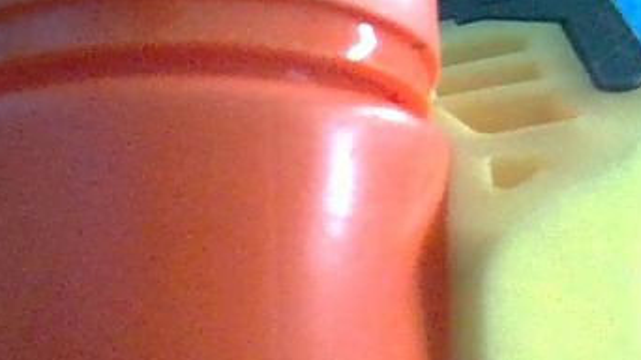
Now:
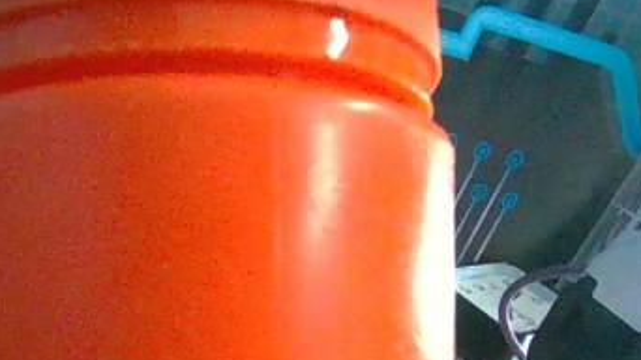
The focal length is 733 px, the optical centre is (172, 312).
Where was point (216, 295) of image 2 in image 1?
moved
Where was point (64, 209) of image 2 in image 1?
moved
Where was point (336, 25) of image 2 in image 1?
moved
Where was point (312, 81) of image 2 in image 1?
moved
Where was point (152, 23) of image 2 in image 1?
moved
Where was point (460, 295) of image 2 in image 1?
out of view
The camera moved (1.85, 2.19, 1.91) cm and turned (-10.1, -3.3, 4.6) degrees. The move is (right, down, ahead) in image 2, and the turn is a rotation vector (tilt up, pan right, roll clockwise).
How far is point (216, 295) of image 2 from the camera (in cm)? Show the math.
Match in image 1: it moved, so can't triangulate
Estimated depth: about 4.9 cm
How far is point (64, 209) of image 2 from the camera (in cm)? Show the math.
Match in image 1: it moved, so can't triangulate
Estimated depth: about 5.0 cm
